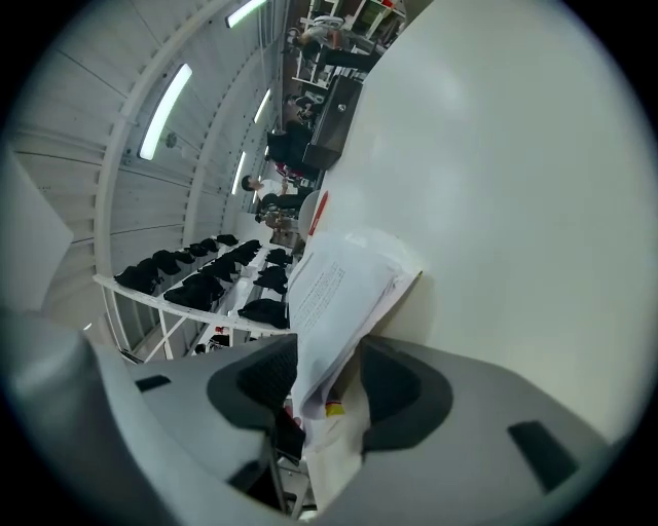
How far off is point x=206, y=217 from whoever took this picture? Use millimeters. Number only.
3065
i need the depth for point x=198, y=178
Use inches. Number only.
89.2
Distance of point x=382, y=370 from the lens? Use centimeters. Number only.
6.6
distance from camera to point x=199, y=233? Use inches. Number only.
115.4
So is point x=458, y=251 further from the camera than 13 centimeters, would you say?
no
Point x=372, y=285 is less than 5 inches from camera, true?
yes
